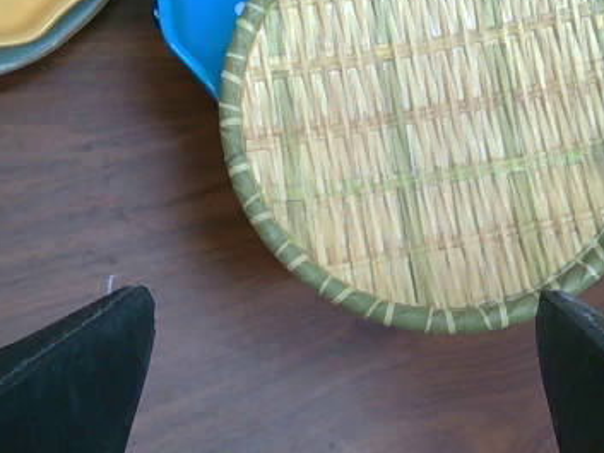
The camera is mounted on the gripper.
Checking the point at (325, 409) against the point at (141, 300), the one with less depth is the point at (141, 300).
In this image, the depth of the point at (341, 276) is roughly 0.258 m.
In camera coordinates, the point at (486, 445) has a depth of 0.369 m.
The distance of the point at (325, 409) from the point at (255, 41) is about 0.186 m.
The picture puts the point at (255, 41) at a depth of 0.266 m.
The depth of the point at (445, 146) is 0.259 m.
